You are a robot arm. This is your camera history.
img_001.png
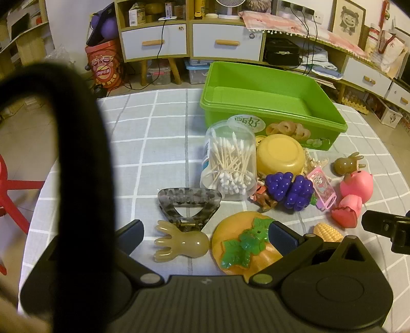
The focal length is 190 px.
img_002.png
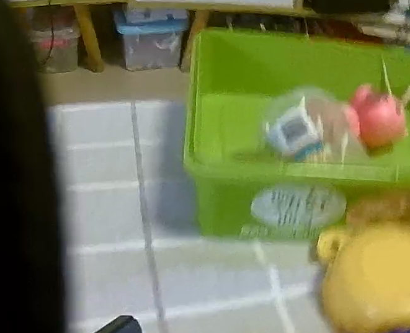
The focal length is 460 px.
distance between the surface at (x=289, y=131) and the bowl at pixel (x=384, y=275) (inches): 4.5
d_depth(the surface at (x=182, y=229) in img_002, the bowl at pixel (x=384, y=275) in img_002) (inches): 2.9
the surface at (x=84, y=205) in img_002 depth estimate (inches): 12.9
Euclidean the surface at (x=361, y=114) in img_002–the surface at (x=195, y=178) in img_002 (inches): 7.1
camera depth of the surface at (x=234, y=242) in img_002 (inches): 12.0
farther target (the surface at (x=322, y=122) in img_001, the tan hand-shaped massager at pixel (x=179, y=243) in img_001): surface at (x=322, y=122) in img_001
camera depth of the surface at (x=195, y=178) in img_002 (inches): 10.5
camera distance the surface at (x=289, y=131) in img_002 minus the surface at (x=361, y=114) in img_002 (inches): -2.7
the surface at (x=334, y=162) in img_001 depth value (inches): 10.6
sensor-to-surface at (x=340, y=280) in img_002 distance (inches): 9.6
